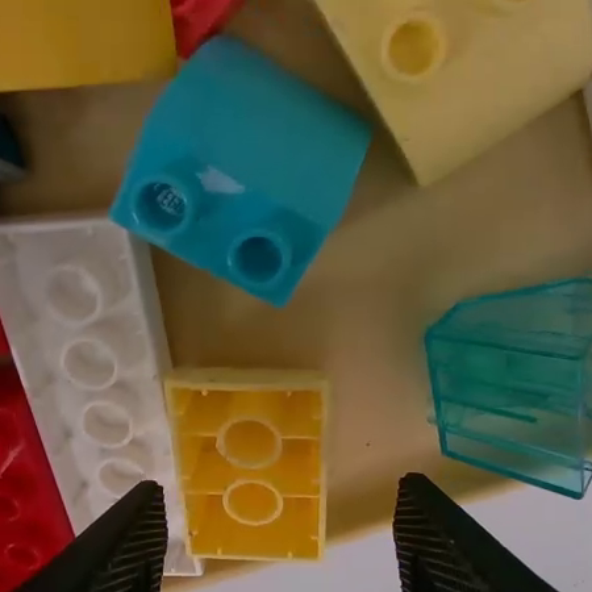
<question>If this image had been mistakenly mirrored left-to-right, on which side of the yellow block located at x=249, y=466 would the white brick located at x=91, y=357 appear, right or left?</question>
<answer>right</answer>
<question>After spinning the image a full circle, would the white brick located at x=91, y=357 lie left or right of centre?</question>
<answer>left</answer>
